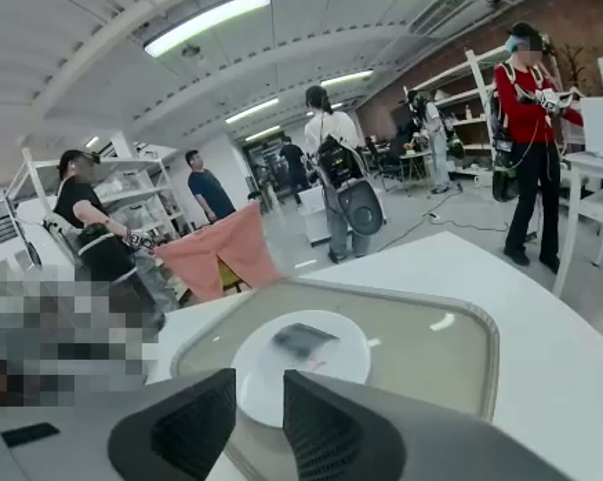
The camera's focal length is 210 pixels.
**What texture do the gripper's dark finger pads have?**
The dark finger pads have a ridged texture.

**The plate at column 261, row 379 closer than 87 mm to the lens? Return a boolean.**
False

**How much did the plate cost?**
I can't tell the plate's price from a photo.

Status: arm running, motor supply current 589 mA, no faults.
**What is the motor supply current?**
The motor supply current is 589 mA.

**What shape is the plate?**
Round.

